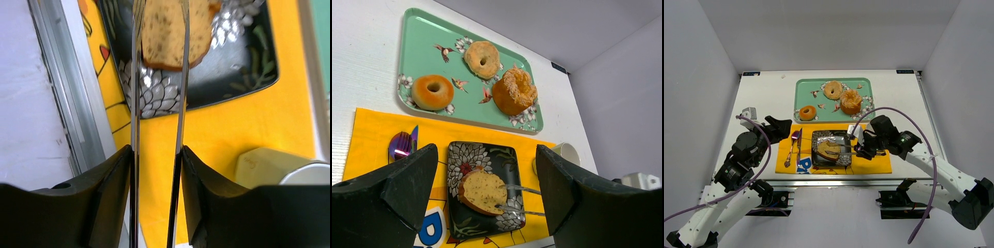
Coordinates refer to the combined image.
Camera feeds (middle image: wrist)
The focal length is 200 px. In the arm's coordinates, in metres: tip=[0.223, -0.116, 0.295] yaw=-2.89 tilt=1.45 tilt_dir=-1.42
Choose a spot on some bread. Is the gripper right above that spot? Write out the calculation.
Bread: at (481, 191)
Going straight down, the gripper lands at: (393, 202)
Offset right in the picture ≈ 0.160 m
Offset up in the picture ≈ 0.033 m
Picture right, in the arm's axes = (cos(yaw), sin(yaw)) = (cos(-2.89), sin(-2.89)) = (-0.969, -0.249)
Picture up, in the arm's axes = (-sin(yaw), cos(yaw)) = (0.249, -0.969)
Move = offset right * picture right + offset up * picture up = 0.160 * (-0.969, -0.249) + 0.033 * (0.249, -0.969) = (-0.147, -0.072) m
Goal = tip + move = (0.223, -0.116) + (-0.147, -0.072) = (0.076, -0.188) m
Distance to move = sqrt((-0.147)^2 + (-0.072)^2) = 0.164 m
Lined up (within 0.02 m)? 0.164 >= 0.02, so no
